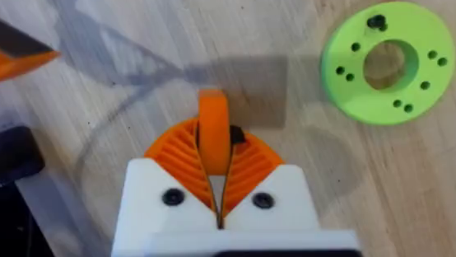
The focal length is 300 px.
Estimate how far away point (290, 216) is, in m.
0.132
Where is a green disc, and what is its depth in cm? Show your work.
Location: (399, 23)
Edges: (346, 20), (431, 105)
Size in pixels = √((431 - 346)² + (105 - 20)²) = 120 px
True size ≈ 8.7 cm
Depth = focal length × true size / size in pixels = 300 × 8.7 / 120 = 21.8 cm
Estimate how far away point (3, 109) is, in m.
0.276
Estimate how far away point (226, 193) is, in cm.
15.4
